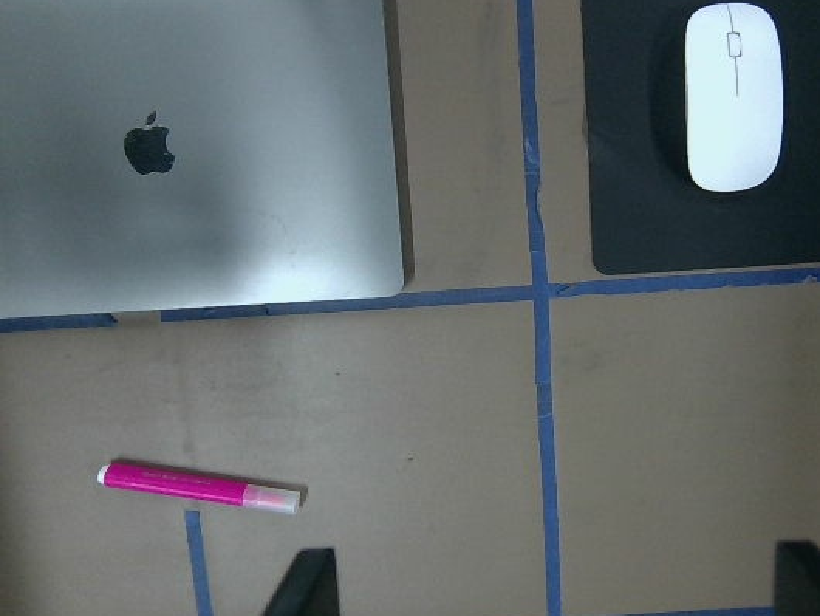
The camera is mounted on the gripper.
> Where's the white mouse relative to the claw, left or right?
Right
> Does the TCP fall short of the white mouse after 200 millimetres along its heading? Yes or no?
Yes
> In the image seen by the wrist camera, must the arm shift upward or downward to aim at the white mouse?
Up
